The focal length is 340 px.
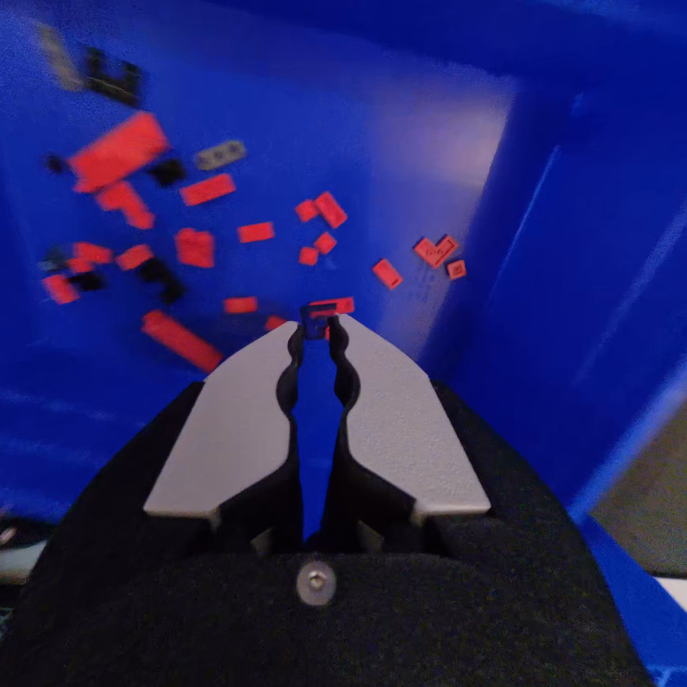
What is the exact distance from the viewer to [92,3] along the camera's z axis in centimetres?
13.9

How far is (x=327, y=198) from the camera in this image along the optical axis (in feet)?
0.55

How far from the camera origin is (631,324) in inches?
4.43

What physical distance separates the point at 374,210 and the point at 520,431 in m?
0.12

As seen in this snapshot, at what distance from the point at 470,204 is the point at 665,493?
273mm

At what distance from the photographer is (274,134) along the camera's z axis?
15.9 cm

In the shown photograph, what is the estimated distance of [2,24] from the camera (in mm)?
141

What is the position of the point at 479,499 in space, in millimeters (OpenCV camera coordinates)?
(26, 30, 66)

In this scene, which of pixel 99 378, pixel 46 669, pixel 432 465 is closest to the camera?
pixel 46 669

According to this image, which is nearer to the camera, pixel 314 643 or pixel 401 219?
pixel 314 643

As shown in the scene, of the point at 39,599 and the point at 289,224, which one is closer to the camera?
the point at 39,599

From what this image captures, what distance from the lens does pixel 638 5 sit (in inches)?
3.99

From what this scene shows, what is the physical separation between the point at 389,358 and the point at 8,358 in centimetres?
22.6

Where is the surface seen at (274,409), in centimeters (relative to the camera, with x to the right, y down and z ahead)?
(-1.8, 1.7, 8.4)

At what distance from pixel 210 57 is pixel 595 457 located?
21.6 cm

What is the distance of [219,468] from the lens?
0.07 m

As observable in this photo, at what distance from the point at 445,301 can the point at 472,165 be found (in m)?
0.07

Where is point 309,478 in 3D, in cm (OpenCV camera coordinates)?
(-1.8, 6.7, 16.5)

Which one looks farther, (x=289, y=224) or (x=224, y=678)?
(x=289, y=224)

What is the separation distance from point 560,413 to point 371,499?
9.9 centimetres

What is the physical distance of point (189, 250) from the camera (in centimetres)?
17.8

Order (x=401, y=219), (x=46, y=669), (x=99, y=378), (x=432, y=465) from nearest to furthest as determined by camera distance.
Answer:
(x=46, y=669) < (x=432, y=465) < (x=401, y=219) < (x=99, y=378)

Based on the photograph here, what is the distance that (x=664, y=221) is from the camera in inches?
4.32
